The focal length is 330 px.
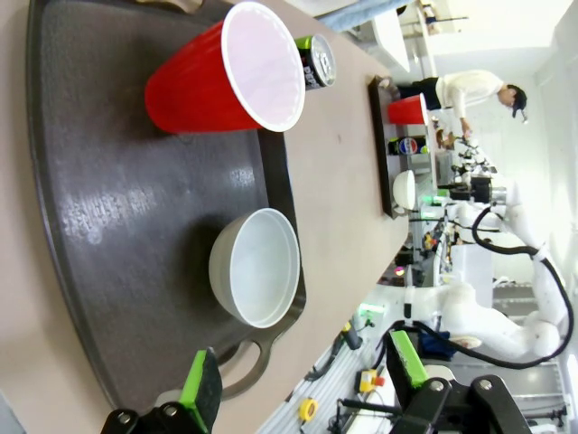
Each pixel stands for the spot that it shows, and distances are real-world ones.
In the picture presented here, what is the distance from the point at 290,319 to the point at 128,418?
0.334 m

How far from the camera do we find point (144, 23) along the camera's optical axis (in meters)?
0.232

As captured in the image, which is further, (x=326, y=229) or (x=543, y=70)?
(x=543, y=70)

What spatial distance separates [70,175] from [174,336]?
0.163 metres

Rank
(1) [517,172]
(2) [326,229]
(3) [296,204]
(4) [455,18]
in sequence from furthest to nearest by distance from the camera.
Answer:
(1) [517,172] → (4) [455,18] → (2) [326,229] → (3) [296,204]

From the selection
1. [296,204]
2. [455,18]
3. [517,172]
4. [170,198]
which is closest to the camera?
[170,198]

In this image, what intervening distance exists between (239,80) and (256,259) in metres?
0.188

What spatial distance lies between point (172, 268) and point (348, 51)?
2.107ft

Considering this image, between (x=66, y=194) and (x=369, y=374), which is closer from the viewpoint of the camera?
(x=66, y=194)

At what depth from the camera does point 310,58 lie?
316 mm

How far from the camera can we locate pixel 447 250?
2.600 metres

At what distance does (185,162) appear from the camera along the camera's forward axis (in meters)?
0.284

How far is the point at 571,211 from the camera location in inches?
116.21

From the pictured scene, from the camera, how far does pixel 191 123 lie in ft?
0.760

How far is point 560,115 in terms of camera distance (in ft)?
9.604

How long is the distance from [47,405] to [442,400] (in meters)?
0.243

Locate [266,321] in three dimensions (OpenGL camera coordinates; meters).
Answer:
(-0.021, -0.097, -0.309)

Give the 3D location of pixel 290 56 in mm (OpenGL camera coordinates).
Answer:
(1, 132, -239)

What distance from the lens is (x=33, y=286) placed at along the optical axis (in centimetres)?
16.6

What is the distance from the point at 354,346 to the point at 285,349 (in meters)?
0.625

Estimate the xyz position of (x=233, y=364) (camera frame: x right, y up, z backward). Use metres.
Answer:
(-0.062, -0.159, -0.337)

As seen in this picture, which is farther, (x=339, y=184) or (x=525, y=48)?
(x=525, y=48)

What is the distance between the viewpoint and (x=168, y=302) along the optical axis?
265mm
